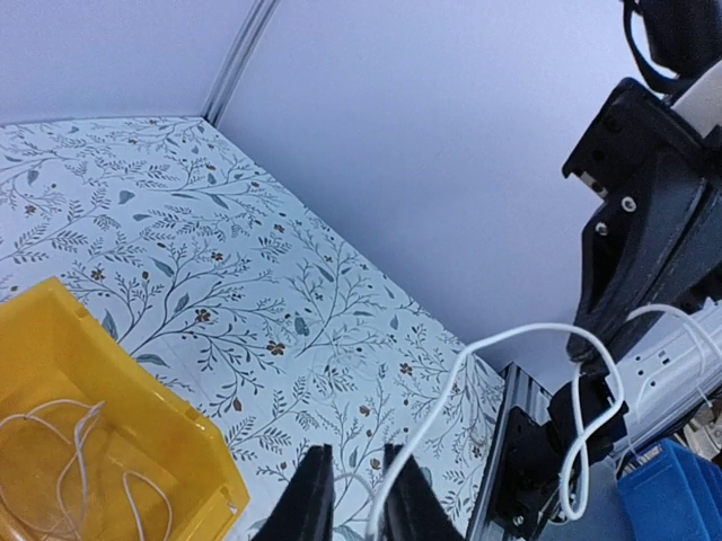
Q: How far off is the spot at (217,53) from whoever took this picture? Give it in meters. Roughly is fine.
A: 0.60 meters.
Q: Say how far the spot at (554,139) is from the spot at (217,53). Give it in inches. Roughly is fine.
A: 23 inches.
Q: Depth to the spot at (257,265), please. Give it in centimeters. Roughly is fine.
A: 43 centimeters.
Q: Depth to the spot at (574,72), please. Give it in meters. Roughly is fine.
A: 0.44 meters.
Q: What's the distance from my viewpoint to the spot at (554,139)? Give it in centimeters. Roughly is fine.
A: 48 centimeters.
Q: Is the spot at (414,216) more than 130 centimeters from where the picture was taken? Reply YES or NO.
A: NO.
